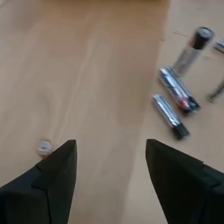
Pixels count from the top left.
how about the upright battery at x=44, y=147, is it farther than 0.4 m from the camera No
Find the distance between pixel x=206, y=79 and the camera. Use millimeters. 214 mm
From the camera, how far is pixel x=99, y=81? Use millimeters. 192 mm
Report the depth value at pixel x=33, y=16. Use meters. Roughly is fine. 0.22 m
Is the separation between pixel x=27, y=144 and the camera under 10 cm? No
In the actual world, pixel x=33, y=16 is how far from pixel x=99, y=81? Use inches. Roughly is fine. 5 in
